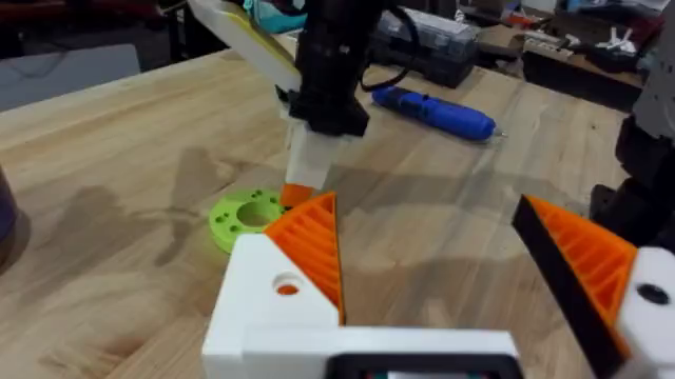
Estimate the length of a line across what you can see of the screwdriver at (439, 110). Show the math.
Real size ≈ 4.5 cm
Opposite edges: (434, 127), (443, 100)
Apparent size = √((443 − 434)² + (127 − 100)²) = 28 px
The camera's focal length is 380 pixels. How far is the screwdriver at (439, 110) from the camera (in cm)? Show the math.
Distance from the camera = focal length × real size ÷ apparent size = 380 × 4.5 ÷ 28 = 61.1 cm
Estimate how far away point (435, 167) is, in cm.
53.5
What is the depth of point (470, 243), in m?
0.42
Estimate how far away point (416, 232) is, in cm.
42.4
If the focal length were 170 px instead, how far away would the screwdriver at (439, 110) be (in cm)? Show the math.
Distance from the camera = focal length × real size ÷ apparent size = 170 × 4.5 ÷ 28 = 27.3 cm
